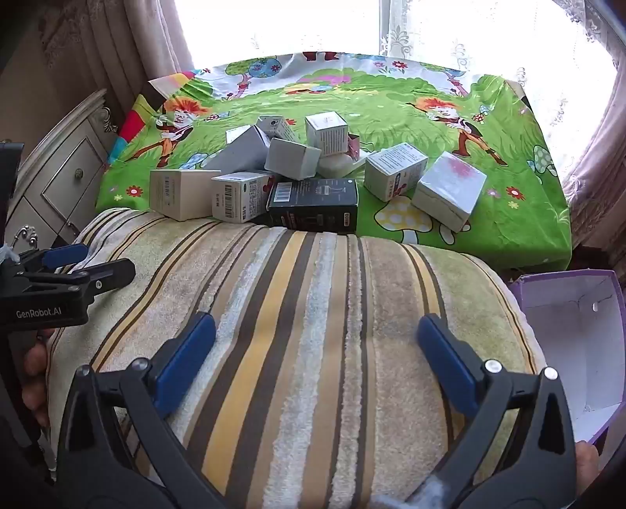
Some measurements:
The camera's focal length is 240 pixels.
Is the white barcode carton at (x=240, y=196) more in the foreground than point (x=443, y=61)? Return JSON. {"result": true}
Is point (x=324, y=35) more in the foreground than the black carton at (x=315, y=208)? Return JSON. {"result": false}
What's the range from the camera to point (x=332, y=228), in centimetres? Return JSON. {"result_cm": 23.5}
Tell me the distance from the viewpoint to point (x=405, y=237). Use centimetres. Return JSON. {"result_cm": 23.7}
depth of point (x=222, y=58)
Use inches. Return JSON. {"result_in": 22.4}
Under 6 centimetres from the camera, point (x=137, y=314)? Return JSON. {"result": false}
